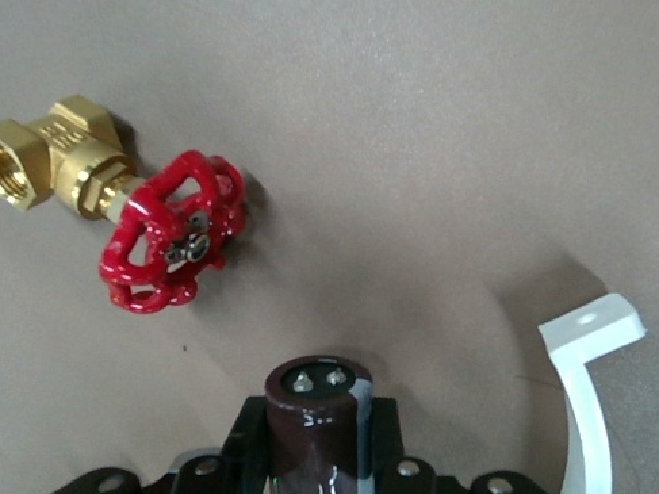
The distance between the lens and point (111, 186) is 6.2 inches.
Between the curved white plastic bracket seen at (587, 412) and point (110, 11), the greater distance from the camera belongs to point (110, 11).
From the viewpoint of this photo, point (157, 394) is 7.6 inches away.
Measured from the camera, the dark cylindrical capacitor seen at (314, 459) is 5.4 inches away.
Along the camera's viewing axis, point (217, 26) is 6.7 inches out.
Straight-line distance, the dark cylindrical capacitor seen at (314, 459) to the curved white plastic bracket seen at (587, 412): 3.0 inches.
